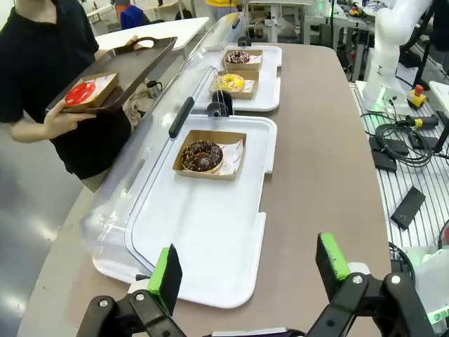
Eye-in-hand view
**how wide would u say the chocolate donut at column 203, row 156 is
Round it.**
4 inches

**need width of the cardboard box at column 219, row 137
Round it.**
6 inches

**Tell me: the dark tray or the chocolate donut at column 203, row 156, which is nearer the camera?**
the chocolate donut

